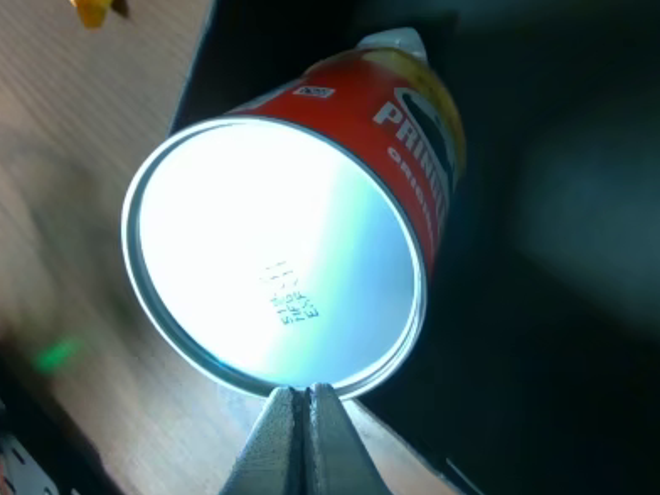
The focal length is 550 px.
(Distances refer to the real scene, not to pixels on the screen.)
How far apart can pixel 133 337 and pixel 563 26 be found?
0.889ft

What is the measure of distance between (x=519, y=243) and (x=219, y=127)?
0.13m

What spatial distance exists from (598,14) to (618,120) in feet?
0.11

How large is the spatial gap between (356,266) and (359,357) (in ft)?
0.07

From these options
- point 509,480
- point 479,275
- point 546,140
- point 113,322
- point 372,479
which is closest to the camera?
point 372,479

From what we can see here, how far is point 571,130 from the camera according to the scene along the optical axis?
17.7 cm

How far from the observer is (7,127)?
1.062 ft

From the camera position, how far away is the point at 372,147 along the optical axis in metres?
0.11

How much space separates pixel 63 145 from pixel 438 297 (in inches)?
8.94

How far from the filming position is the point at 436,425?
156 millimetres

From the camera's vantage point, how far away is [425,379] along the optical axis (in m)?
0.17

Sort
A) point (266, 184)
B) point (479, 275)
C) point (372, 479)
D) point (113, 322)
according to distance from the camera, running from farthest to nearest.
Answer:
point (113, 322) → point (479, 275) → point (266, 184) → point (372, 479)

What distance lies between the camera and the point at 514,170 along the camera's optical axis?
18.9 centimetres

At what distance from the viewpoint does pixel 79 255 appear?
12.76 inches

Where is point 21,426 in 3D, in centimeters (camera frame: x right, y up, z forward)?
(-22.2, -12.9, 38.2)

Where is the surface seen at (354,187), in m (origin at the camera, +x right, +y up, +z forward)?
(0.004, 0.011, 0.104)

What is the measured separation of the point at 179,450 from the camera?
0.33 meters

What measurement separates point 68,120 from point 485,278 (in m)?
0.24

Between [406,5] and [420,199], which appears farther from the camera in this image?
[406,5]

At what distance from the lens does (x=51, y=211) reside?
32.5cm

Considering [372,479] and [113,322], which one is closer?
[372,479]

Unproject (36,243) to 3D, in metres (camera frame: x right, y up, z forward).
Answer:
(-0.191, 0.003, 0.343)

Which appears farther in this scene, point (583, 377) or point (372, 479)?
point (583, 377)
